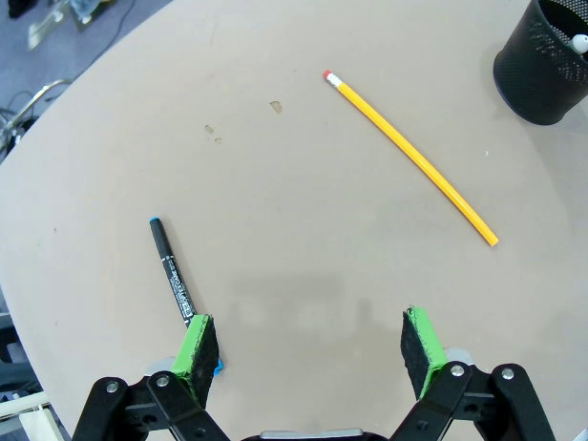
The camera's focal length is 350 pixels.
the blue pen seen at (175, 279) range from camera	10 in.
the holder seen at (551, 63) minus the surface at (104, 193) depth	-5 in.
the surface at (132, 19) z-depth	57 in.
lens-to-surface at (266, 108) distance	11 in.
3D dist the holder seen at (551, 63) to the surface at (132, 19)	74 in.
